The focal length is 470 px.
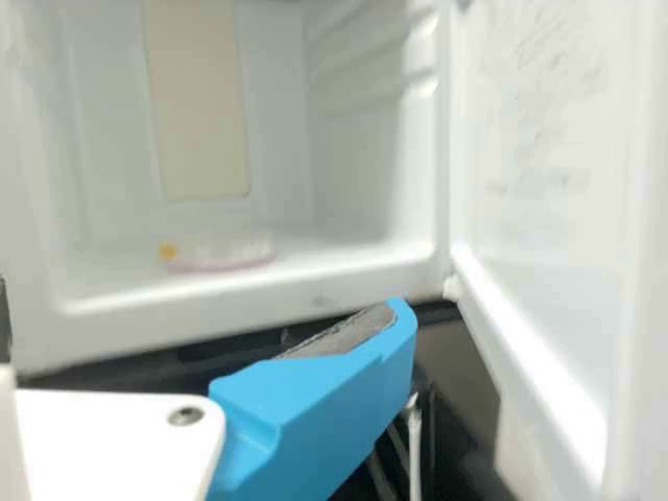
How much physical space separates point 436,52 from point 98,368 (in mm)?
313

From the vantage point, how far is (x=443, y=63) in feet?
1.138

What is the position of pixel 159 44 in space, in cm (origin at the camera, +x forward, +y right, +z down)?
(48.5, -17.9, -21.0)

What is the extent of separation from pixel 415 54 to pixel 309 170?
22.5 cm

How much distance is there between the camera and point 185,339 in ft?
0.977

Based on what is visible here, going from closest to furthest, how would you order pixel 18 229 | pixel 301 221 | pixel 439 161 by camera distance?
pixel 18 229 < pixel 439 161 < pixel 301 221

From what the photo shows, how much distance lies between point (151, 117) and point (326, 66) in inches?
7.49

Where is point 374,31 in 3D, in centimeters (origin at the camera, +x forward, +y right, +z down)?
(41.0, 3.5, -18.9)

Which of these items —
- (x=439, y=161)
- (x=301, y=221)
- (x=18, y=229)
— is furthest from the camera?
(x=301, y=221)

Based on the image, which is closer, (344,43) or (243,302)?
(243,302)

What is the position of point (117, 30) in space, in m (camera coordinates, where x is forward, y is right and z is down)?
(0.469, -0.214, -0.217)

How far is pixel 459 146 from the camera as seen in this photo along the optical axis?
1.146ft

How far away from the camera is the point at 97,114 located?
18.78 inches

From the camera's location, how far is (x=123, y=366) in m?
0.292

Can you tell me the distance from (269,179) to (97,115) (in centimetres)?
18.6

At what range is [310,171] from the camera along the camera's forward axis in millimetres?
562

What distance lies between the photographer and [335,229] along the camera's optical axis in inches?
20.23

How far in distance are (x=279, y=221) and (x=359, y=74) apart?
197 millimetres

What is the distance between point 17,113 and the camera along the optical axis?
0.801ft

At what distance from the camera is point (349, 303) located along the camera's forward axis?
0.346 m

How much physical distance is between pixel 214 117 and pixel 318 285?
0.906ft

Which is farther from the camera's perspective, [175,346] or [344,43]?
[344,43]

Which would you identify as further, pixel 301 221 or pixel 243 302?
pixel 301 221
